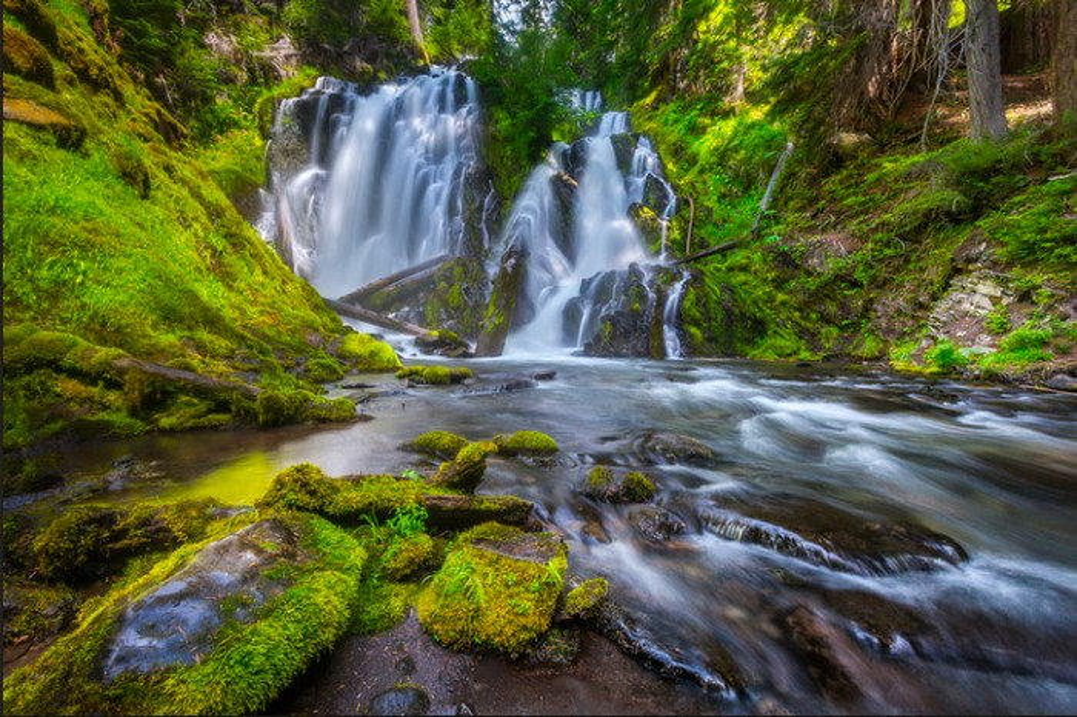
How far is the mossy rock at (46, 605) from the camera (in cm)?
174.6
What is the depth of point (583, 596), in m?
1.886
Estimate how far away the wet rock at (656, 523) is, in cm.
286.9
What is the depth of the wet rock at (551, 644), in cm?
171.5
